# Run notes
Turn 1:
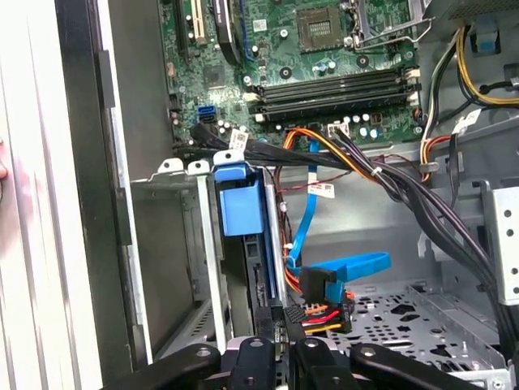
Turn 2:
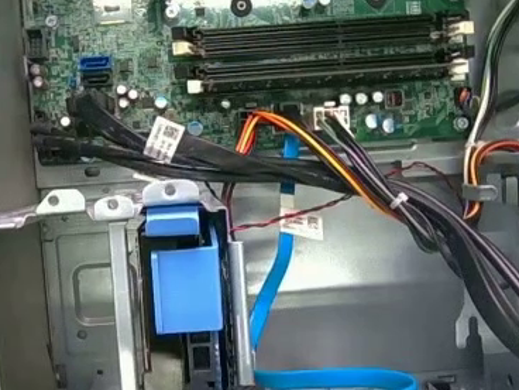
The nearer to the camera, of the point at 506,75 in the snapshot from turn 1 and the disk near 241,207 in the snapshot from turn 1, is the disk near 241,207 in the snapshot from turn 1.
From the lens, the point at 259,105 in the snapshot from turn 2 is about 12.1 inches away.
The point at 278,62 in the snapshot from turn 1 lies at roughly 12.5 inches from the camera.
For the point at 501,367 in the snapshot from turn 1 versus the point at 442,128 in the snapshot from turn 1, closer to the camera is the point at 501,367 in the snapshot from turn 1.
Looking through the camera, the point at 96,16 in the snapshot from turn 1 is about 6.9 inches away.
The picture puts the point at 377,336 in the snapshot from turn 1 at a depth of 9.2 inches.
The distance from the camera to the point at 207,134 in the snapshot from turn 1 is 10.4 inches.
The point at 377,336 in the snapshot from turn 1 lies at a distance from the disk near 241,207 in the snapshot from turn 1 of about 5.8 inches.
